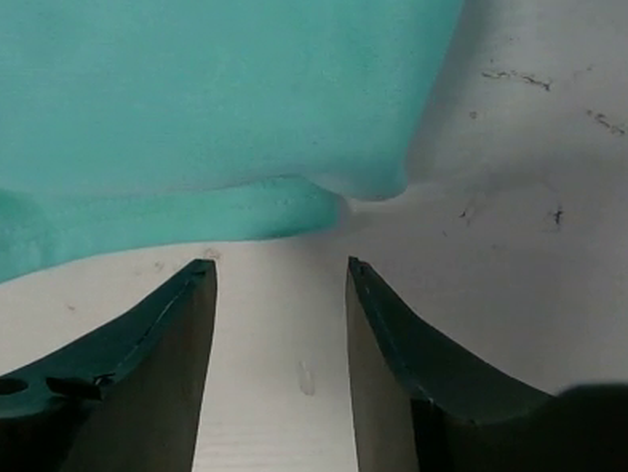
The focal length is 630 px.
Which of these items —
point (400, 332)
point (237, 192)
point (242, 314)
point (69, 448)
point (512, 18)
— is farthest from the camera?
point (242, 314)

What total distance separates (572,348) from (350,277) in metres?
0.076

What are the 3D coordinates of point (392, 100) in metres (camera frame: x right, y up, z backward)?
(0.018, 0.031, -0.140)

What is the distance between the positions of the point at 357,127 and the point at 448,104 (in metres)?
0.025

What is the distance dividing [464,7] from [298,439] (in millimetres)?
152

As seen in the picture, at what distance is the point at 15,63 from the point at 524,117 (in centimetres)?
13.4

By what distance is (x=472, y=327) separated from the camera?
0.179 metres

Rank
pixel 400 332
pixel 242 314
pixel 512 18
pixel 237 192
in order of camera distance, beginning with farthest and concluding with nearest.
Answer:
pixel 242 314 → pixel 237 192 → pixel 512 18 → pixel 400 332

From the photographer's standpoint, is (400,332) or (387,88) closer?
(400,332)

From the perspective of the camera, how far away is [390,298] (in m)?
0.118

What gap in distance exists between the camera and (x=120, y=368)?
83 millimetres

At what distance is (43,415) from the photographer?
0.059 m

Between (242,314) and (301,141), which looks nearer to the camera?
(301,141)

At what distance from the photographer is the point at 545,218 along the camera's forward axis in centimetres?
15.8

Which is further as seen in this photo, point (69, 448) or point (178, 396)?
point (178, 396)

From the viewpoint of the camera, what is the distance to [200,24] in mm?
152

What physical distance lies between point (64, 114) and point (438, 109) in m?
0.097

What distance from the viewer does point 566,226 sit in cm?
15.8

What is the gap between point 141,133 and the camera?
0.519ft

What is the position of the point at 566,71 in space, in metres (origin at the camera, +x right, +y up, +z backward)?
(0.057, 0.037, -0.140)

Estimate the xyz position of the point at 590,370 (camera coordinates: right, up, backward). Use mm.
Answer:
(77, -37, -175)

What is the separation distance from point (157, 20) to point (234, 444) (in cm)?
15.2

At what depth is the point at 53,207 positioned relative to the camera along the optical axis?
195 mm
